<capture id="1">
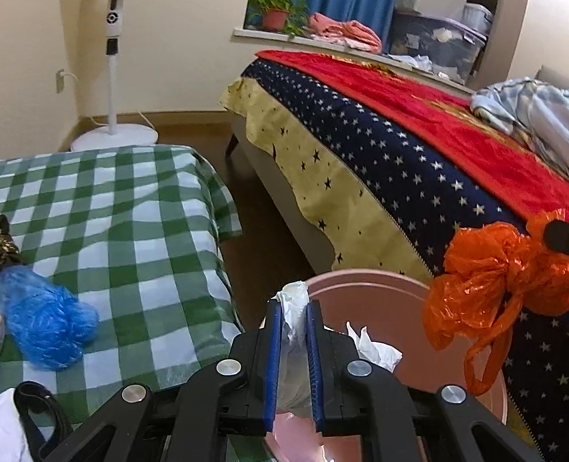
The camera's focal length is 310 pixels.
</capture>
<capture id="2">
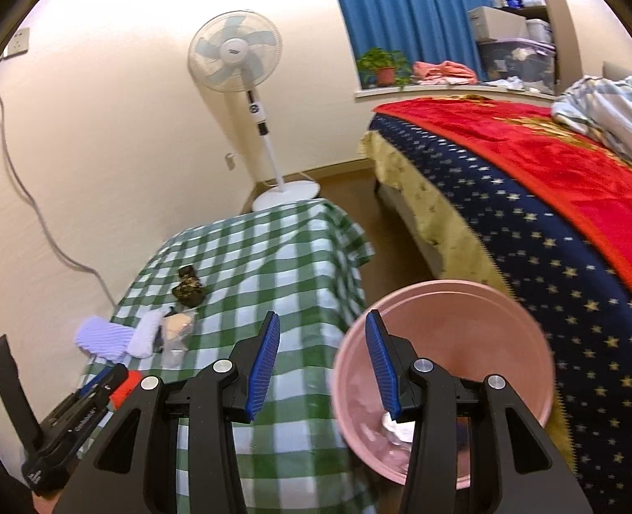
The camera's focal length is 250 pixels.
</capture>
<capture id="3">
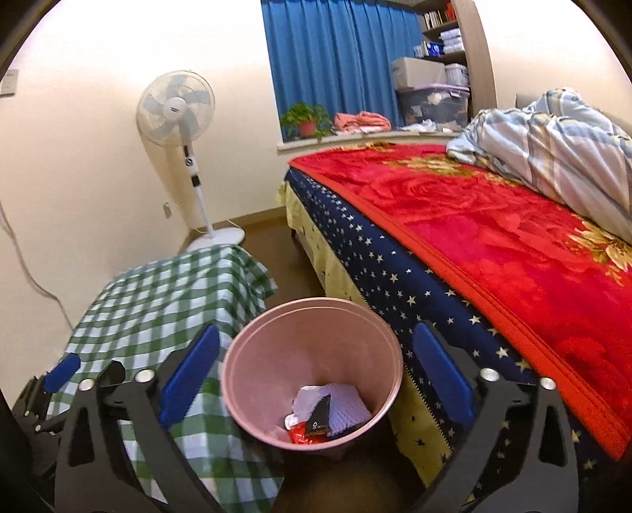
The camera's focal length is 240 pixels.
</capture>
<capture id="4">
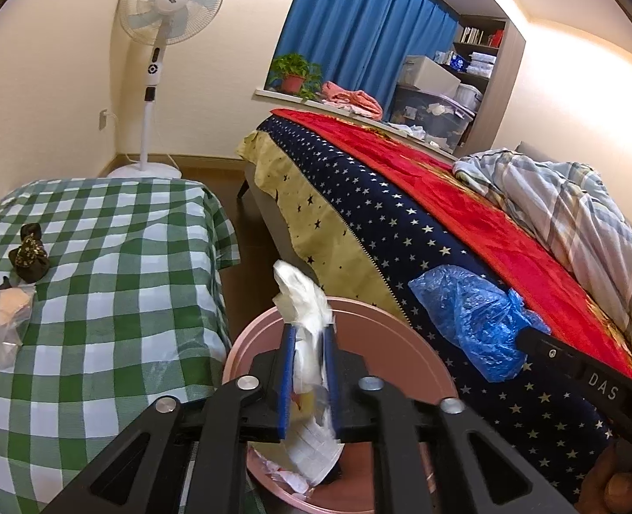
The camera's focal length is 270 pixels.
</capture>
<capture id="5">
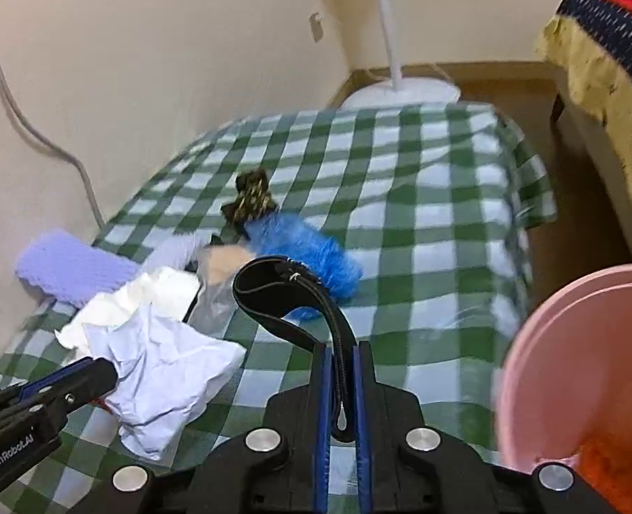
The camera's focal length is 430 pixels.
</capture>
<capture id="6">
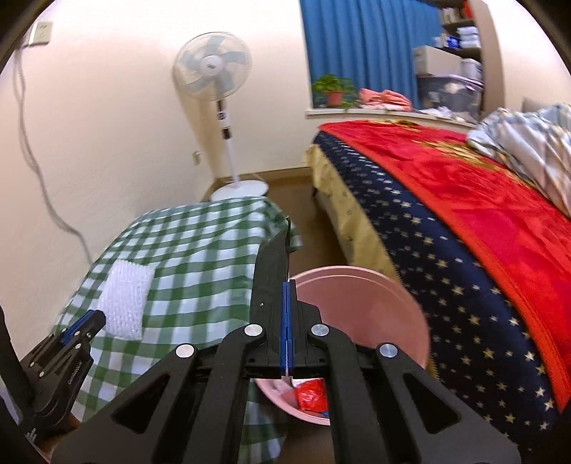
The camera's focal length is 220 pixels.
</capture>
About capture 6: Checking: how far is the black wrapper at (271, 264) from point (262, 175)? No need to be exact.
Around 1531 mm.

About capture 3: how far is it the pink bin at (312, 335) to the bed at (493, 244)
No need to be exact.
Best guess: 325 mm.

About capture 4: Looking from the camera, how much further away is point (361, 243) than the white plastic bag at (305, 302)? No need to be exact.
It's 268 mm deeper.

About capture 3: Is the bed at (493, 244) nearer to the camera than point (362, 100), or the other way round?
The bed at (493, 244) is closer to the camera.

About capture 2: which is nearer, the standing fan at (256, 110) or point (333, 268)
Point (333, 268) is closer to the camera.

